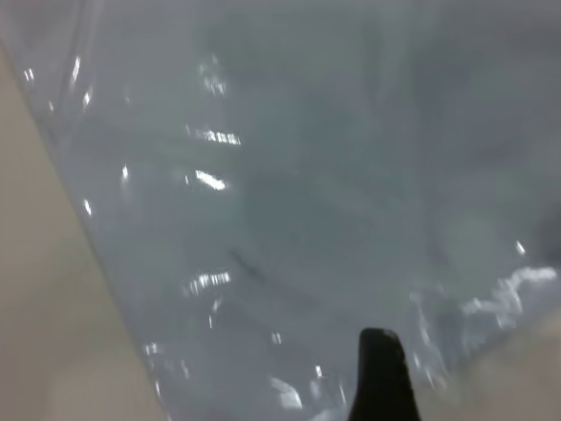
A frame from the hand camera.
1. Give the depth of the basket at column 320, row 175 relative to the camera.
I can't spot any basket.
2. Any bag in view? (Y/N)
Y.
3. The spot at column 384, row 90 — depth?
21.3 centimetres.
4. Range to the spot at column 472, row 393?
19.1 centimetres.
